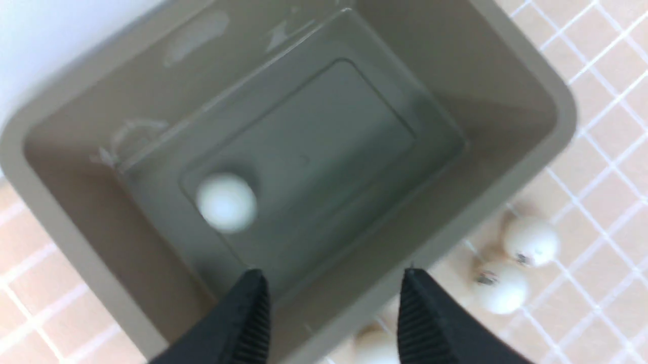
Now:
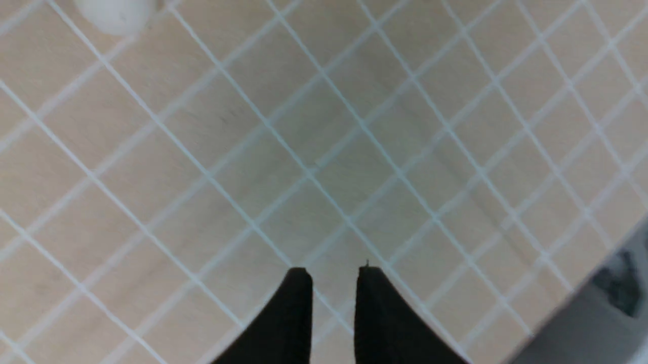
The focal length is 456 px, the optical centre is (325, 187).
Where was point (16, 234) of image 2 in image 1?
out of view
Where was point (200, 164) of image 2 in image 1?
out of view
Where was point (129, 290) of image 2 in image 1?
out of view
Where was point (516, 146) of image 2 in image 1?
out of view
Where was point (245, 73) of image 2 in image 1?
out of view
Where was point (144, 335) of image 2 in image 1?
out of view
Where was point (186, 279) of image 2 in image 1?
out of view
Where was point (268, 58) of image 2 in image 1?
out of view
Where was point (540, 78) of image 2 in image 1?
out of view
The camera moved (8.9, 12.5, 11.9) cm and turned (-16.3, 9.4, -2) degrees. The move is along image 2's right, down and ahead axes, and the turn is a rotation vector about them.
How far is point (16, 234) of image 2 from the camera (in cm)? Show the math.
In image 1: out of view, so can't triangulate
Depth by eye ≈ 24.2 cm
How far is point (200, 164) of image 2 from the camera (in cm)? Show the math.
In image 1: out of view, so can't triangulate
Depth by eye ≈ 26.7 cm
